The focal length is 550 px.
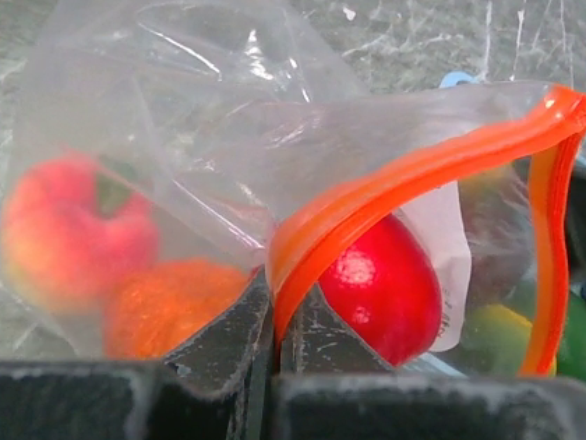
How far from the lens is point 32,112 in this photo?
14.70 inches

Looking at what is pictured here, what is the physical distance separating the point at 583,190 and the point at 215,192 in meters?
0.20

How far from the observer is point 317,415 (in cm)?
3.8

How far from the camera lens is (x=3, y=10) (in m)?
0.39

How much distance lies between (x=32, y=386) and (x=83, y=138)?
34.9 cm

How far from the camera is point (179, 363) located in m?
0.09

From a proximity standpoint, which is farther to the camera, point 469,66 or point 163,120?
point 469,66

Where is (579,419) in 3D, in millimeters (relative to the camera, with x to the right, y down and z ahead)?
(17, 12, 32)

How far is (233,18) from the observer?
448 millimetres

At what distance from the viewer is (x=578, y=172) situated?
0.26 meters

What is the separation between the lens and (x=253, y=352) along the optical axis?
9.4 centimetres

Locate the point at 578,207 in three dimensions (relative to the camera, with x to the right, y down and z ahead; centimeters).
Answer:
(14.2, -0.6, 26.6)

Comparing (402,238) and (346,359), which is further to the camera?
(402,238)

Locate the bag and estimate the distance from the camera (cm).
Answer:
(189,64), 41.8 cm

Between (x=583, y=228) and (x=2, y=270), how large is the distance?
33.9 centimetres

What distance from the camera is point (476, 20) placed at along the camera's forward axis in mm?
541

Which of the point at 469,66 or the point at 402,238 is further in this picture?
the point at 469,66

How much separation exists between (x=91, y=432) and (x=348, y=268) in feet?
0.56
